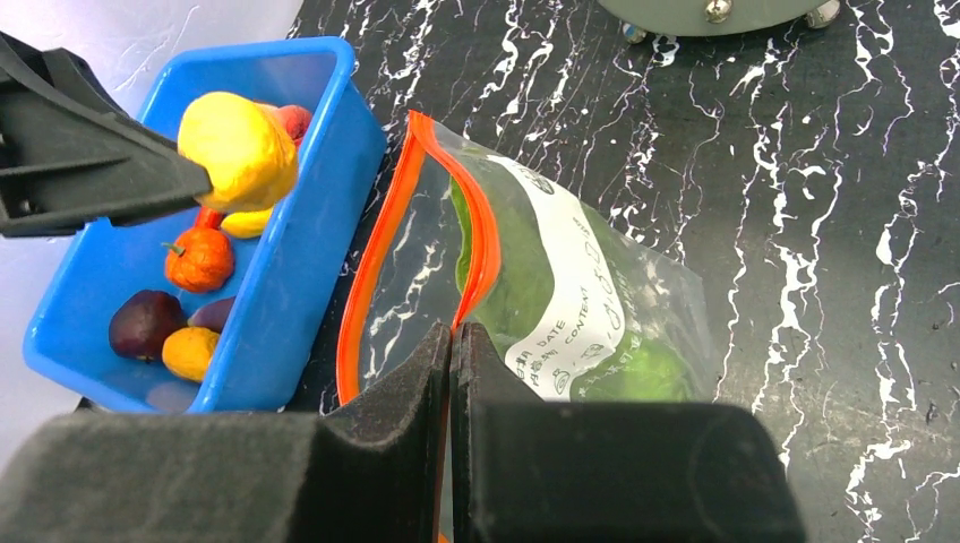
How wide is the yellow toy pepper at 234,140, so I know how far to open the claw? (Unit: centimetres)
4
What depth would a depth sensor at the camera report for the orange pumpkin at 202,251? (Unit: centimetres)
57
